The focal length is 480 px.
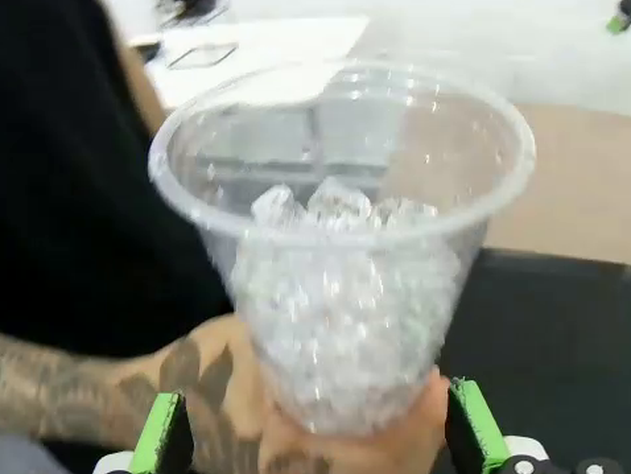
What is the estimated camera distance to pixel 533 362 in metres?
0.386

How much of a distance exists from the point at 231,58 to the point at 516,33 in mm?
894

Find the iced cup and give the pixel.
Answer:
(345, 259)

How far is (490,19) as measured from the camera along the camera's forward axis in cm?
132.6

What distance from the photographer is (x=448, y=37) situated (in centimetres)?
141.5

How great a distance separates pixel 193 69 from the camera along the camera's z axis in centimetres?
102.4

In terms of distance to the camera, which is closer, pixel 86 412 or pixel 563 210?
pixel 86 412

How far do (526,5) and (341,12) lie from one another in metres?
0.593

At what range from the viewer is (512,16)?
129.3 centimetres

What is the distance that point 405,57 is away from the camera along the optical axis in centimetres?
150.8

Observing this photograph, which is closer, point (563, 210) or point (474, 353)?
point (474, 353)

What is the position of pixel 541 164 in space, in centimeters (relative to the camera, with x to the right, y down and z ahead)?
(31.2, -10.5, 60.9)

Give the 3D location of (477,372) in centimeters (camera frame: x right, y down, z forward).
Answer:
(14.0, 11.7, 38.8)

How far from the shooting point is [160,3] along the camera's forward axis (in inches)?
36.44

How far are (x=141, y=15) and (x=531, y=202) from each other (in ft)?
5.264

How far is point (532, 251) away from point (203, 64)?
84.7 cm

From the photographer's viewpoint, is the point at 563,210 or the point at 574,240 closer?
the point at 574,240

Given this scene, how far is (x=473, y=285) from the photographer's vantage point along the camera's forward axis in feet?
1.513
